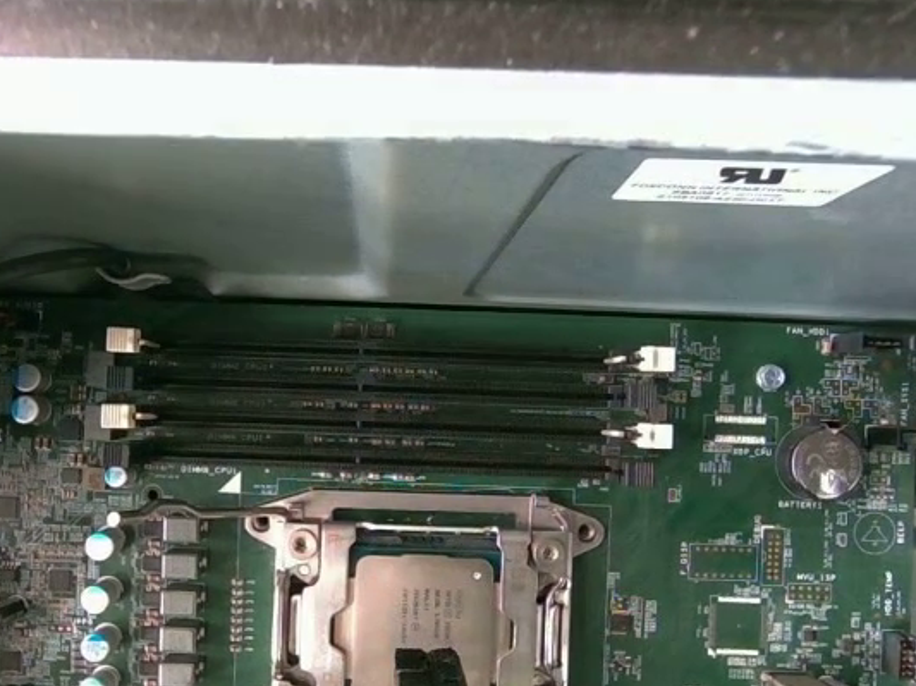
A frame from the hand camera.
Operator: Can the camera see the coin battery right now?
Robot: Yep
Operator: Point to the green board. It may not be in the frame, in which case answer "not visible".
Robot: <681, 557>
